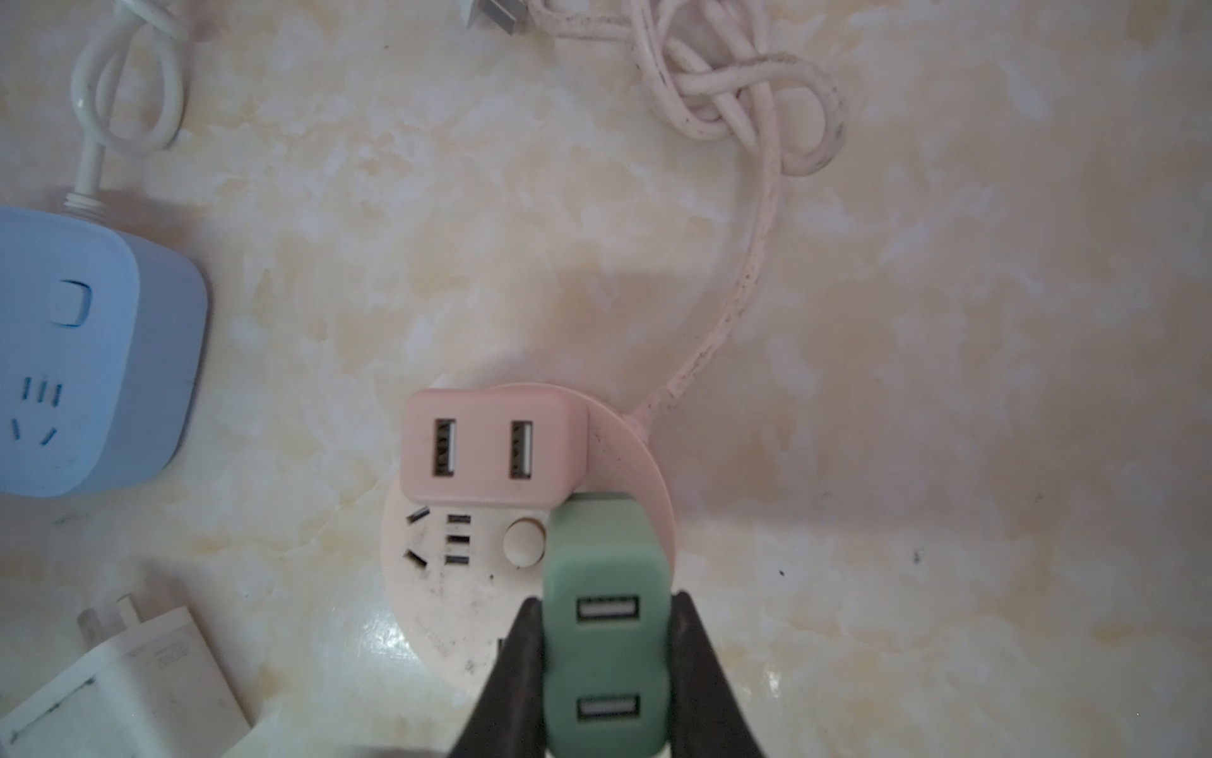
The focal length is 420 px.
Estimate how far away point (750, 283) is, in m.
0.17
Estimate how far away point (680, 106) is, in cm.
15.2
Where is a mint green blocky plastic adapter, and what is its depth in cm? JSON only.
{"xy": [608, 580], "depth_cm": 7.4}
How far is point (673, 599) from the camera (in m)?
0.08
